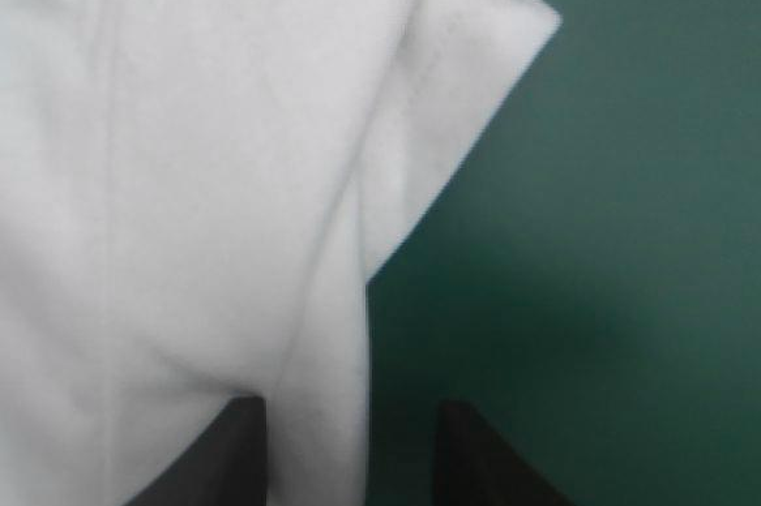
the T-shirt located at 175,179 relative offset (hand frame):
left 3.2 cm; up 4.8 cm; forward 1.5 cm
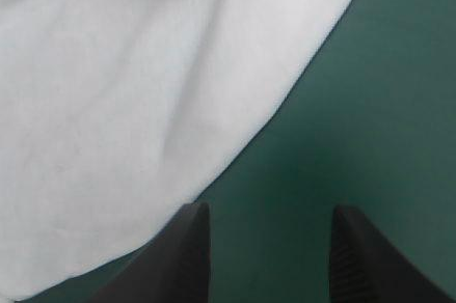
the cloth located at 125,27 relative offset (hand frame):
left 6.9 cm; up 2.1 cm; forward 14.3 cm
